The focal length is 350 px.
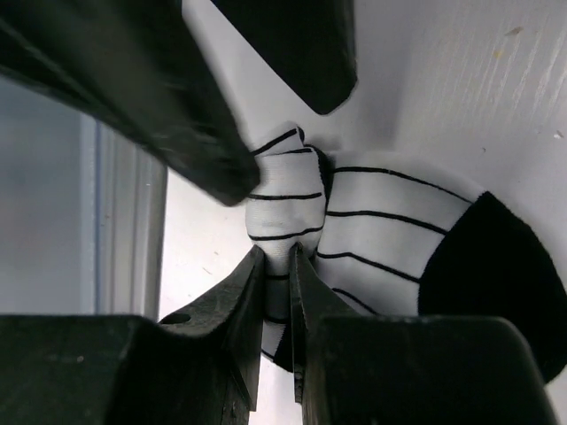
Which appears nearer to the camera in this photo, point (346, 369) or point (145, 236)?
point (346, 369)

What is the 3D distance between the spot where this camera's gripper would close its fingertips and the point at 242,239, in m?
0.041

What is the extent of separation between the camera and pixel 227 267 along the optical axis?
0.195 m

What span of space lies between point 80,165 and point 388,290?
262mm

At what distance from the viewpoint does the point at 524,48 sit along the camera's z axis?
0.103 metres

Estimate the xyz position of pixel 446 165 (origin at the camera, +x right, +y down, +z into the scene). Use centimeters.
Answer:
(5.4, -1.6, 12.0)

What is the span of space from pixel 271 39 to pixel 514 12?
0.080 m

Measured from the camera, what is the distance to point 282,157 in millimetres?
129

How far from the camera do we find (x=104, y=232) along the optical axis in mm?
270

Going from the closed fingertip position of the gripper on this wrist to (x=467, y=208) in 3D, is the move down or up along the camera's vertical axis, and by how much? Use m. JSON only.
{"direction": "up", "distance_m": 0.019}

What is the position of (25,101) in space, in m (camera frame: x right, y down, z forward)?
(-0.257, -0.106, 0.333)

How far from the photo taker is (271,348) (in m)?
0.137

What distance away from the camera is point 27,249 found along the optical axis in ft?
1.260

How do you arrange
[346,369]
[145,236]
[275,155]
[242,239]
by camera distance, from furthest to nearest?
[145,236]
[242,239]
[275,155]
[346,369]

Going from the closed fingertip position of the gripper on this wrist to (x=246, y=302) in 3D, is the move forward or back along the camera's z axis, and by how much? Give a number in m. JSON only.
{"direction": "back", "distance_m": 0.060}

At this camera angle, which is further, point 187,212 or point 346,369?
point 187,212

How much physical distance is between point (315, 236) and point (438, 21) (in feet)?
0.287

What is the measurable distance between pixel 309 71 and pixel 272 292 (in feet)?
0.283

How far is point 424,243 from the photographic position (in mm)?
124

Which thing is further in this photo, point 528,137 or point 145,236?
point 145,236

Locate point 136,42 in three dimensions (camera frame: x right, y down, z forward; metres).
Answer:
(-0.018, -0.020, 0.041)

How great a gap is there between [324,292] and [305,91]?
5.2cm

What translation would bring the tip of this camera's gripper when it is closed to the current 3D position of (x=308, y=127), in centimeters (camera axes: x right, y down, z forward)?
(1.3, -5.4, 0.2)

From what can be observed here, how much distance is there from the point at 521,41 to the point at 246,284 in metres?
0.109

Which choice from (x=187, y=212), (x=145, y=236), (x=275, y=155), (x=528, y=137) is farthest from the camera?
(x=145, y=236)

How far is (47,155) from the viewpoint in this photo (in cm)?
31.8

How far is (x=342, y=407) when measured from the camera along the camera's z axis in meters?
0.030
